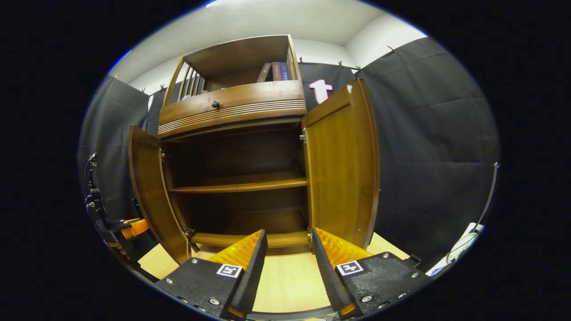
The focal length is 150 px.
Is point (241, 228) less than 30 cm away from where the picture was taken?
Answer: nope
